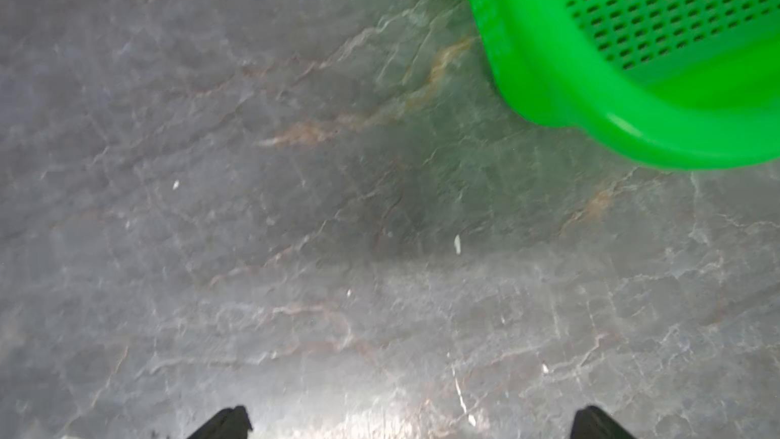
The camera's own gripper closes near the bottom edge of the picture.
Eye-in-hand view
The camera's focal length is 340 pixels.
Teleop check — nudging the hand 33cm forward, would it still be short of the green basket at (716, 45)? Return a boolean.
False

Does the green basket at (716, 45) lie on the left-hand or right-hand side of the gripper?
Right.

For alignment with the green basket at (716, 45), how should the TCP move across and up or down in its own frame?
17.6cm to the right, then 9.0cm up.

